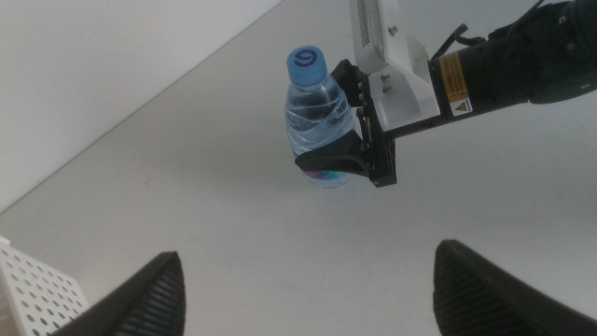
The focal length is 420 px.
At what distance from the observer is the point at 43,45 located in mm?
483

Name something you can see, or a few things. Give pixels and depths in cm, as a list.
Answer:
- bottle [317,107]: 35.5 cm

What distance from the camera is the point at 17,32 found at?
0.456 metres

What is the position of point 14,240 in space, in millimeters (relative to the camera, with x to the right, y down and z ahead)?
(-376, 96, 562)

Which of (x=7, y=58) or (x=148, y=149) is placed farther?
(x=148, y=149)

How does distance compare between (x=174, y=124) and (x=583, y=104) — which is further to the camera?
(x=174, y=124)

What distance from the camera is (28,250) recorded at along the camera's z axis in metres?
0.547

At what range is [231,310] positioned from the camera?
0.445m

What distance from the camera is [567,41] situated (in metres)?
0.292

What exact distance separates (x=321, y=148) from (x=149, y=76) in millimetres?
337

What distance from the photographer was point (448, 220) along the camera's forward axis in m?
0.437

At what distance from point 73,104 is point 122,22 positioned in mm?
126

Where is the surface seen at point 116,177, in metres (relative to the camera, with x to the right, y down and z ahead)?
(-0.247, 0.012, 0.576)

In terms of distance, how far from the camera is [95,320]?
0.082m

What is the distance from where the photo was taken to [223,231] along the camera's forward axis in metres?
0.494

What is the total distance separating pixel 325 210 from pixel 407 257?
10.2cm

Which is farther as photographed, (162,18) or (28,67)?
(162,18)

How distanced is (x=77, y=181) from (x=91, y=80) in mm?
142
